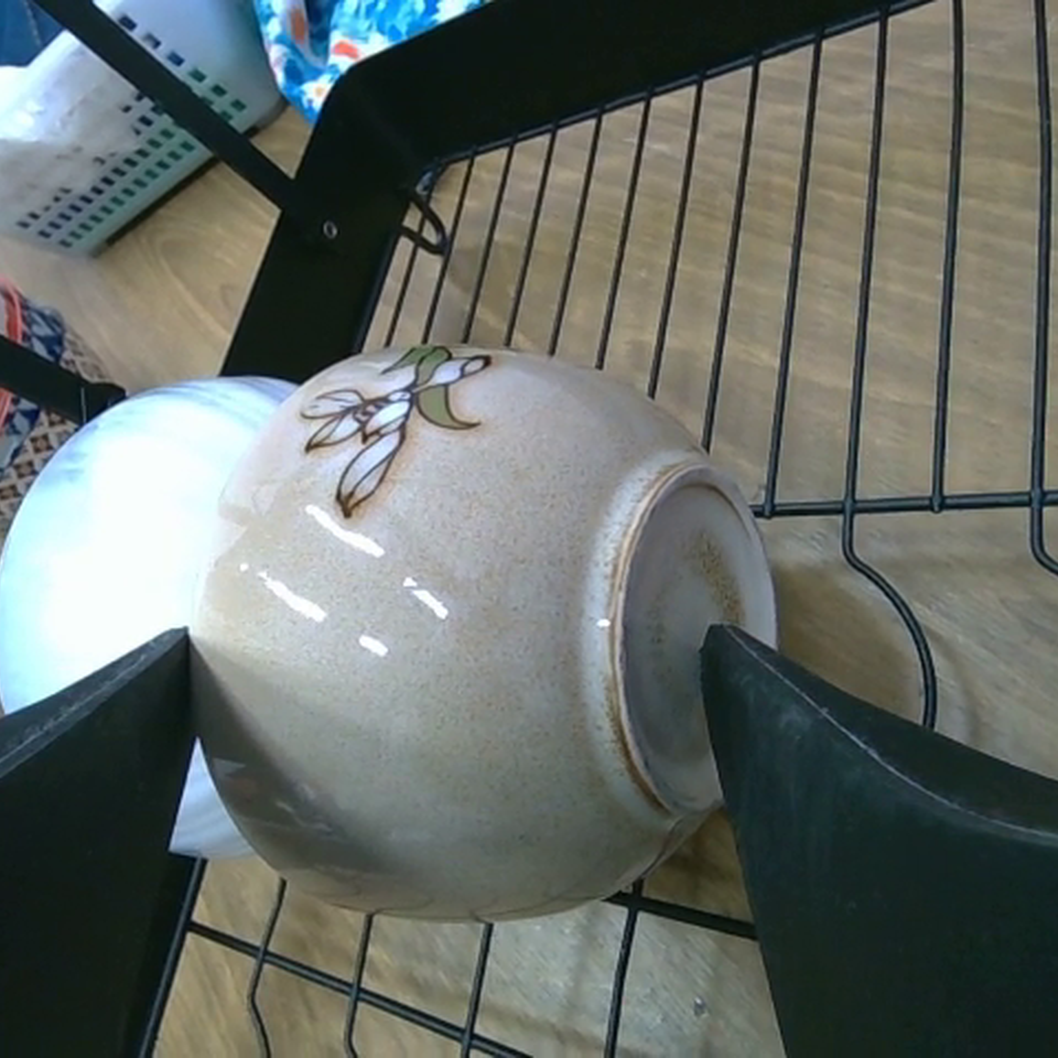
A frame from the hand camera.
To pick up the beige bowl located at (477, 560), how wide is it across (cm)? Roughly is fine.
8

